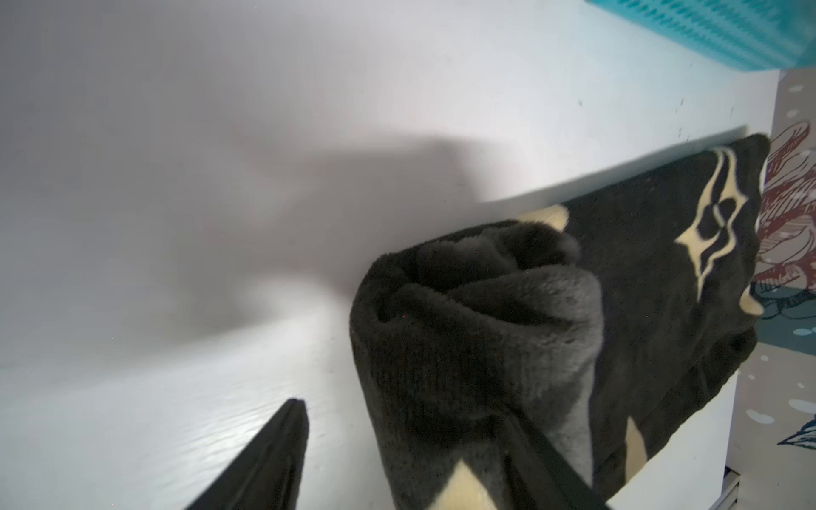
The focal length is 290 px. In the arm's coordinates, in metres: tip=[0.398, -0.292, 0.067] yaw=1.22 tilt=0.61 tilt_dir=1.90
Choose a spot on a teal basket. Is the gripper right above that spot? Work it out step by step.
Teal basket: at (709, 24)
Spot straight below the gripper: (355, 351)
Gap right in the image ≈ 0.246 m
Gap up in the image ≈ 0.186 m
Image right, in the arm's axes = (cos(yaw), sin(yaw)) = (cos(1.22), sin(1.22)) = (0.344, 0.939)
Image up, in the arm's axes = (-sin(yaw), cos(yaw)) = (-0.939, 0.344)
Move = gap right × image right + gap up × image up = 0.246 × (0.344, 0.939) + 0.186 × (-0.939, 0.344) = (-0.090, 0.295) m
Target = tip + move = (0.398, -0.292) + (-0.090, 0.295) = (0.308, 0.003) m
Length of the move = √((-0.090)² + 0.295²) = 0.308 m
Lined up (within 0.02 m)? 0.308 ≥ 0.02, so no
